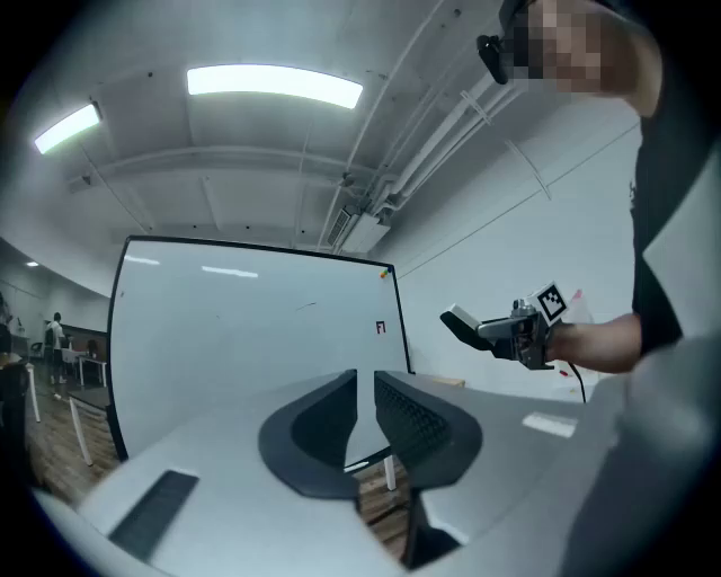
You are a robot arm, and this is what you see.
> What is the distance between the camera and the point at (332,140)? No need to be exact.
1.69 m.
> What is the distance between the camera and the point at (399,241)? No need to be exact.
2.58 m.
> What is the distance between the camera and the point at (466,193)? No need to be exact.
1.58 m.
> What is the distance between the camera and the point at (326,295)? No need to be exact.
0.68 m.
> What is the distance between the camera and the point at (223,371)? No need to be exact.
0.41 m.
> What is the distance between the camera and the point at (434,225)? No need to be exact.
2.00 m.
